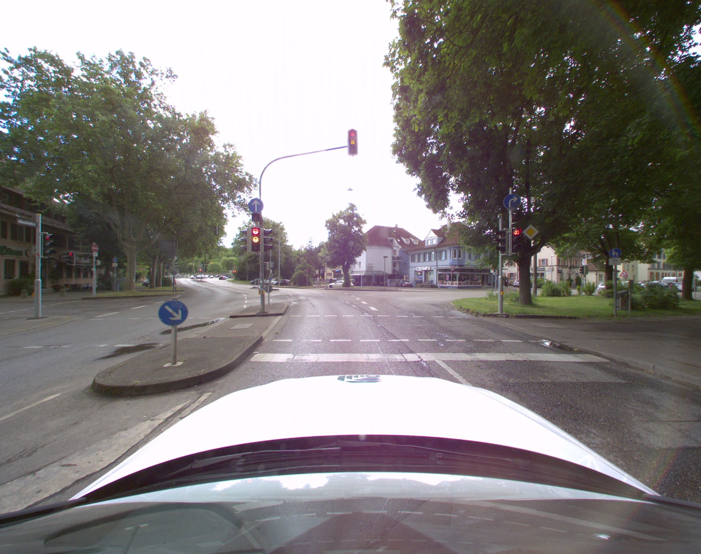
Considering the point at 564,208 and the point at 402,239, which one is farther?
the point at 402,239

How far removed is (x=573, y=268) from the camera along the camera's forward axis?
51.1 metres

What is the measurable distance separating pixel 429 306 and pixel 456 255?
38.7 metres

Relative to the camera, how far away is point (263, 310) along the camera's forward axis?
10568 mm

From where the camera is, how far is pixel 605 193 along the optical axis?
354 inches

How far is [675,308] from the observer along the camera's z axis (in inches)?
559

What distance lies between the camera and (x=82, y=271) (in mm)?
31490

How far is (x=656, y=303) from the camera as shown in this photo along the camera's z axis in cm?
1445

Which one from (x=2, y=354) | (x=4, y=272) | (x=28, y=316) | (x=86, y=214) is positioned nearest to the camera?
(x=2, y=354)

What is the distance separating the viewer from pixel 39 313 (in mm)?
12520

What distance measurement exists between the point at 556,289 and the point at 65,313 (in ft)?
118

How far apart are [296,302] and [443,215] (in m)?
10.8

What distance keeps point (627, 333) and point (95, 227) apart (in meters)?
36.5

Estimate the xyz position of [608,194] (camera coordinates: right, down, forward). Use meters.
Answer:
(8.61, -2.72, 8.92)

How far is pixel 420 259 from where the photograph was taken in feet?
170

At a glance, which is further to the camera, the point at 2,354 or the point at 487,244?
the point at 487,244

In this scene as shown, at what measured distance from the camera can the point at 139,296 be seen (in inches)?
822

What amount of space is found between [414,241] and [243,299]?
50501 millimetres

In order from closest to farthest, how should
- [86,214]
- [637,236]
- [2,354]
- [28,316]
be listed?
1. [2,354]
2. [28,316]
3. [637,236]
4. [86,214]

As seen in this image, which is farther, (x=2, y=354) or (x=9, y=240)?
(x=9, y=240)

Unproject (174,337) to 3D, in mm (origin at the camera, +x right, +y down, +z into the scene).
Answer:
(-4856, 1653, 7047)

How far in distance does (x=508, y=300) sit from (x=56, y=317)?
2431 cm

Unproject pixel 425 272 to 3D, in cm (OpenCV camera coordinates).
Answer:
(1356, -50, 5044)
